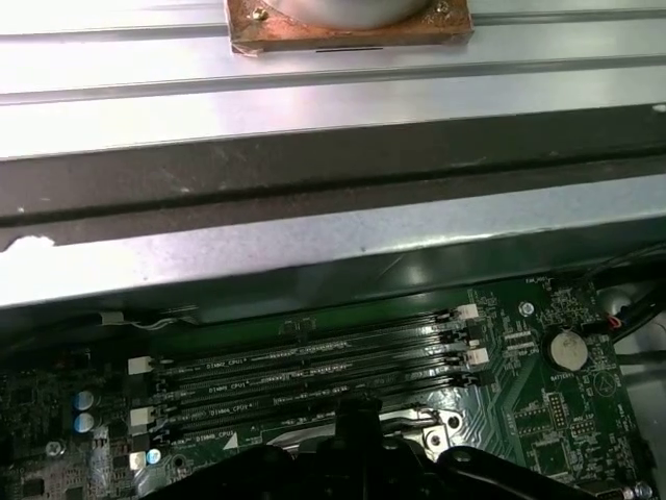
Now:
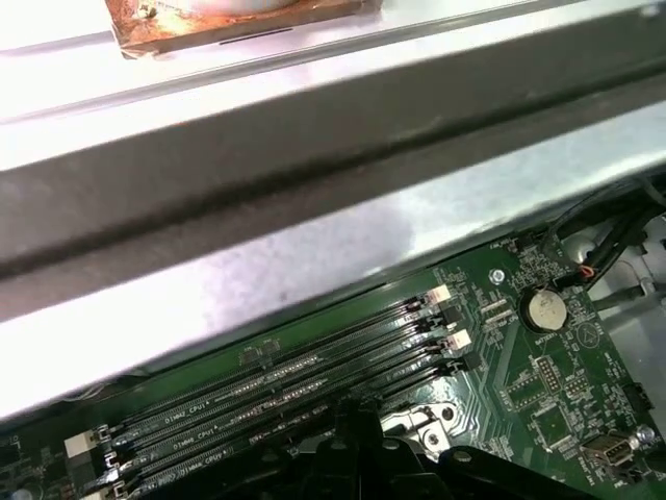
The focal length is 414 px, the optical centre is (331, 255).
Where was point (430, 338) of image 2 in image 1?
[451, 349]
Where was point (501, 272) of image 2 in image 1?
[531, 306]
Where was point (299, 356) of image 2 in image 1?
[330, 338]
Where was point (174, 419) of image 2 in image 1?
[214, 366]
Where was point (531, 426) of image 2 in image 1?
[530, 454]
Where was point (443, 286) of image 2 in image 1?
[474, 306]
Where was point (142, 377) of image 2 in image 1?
[195, 325]
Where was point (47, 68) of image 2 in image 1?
[168, 49]
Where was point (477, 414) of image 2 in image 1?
[481, 429]
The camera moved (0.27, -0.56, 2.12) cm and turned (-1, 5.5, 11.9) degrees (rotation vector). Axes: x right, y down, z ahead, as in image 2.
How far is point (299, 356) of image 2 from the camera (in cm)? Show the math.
In image 1: (330, 338)
Lens distortion: small
Corrected for the turn = (330, 338) rotated by (1, -5.5, -11.9) degrees = (307, 333)
Disparity in y = 333 - 356 = -23 px
Pixels from centre = 333 - 255 = 78 px
Depth = (focal length × move down - pixels from centre × move ahead) / disparity = (414 × (-0.56) - 78 × 2.12) / (-23) = (-231.84 - 165.36) / (-23) = -397.2 / (-23) = 17.3 cm
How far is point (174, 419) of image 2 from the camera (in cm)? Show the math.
In image 1: (214, 366)
Lens distortion: small
Corrected for the turn = (214, 366) rotated by (1, -5.5, -11.9) degrees = (196, 388)
Disparity in y = 388 - 419 = -31 px
Pixels from centre = 388 - 255 = 133 px
Depth = (focal length × move down - pixels from centre × move ahead) / disparity = (414 × (-0.56) - 133 × 2.12) / (-31) = (-231.84 - 281.96) / (-31) = -513.8 / (-31) = 16.6 cm
